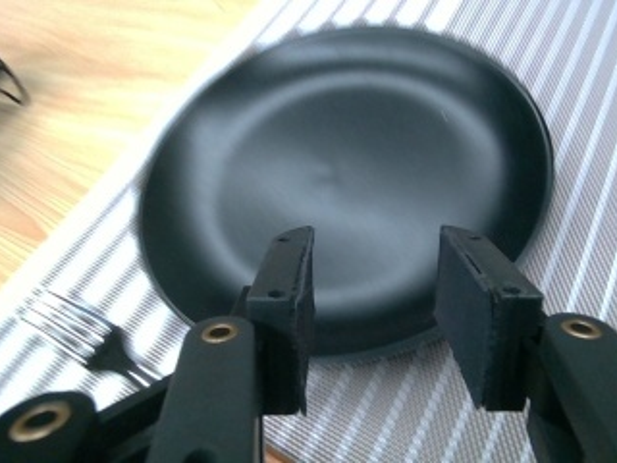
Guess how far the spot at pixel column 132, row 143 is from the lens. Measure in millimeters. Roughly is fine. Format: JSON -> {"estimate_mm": 297}
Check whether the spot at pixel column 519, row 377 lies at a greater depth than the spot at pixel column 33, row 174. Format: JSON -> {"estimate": false}
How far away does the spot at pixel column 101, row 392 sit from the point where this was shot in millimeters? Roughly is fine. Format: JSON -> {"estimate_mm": 211}
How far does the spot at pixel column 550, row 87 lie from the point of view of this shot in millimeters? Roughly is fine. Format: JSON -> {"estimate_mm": 239}
